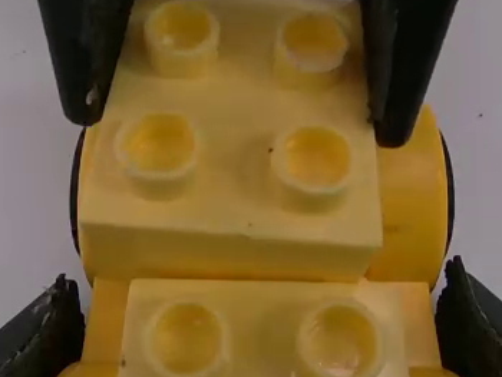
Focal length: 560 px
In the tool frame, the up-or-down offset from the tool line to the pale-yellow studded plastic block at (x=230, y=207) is 3.4 centimeters up.
